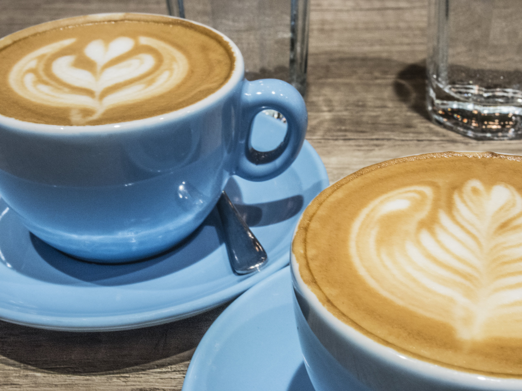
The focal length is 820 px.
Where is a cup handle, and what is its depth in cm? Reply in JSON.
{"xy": [294, 130], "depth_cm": 30.5}
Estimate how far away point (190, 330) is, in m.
0.270
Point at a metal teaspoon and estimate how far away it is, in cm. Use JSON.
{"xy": [240, 239], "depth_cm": 29.5}
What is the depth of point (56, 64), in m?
0.304
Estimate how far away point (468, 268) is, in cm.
22.2
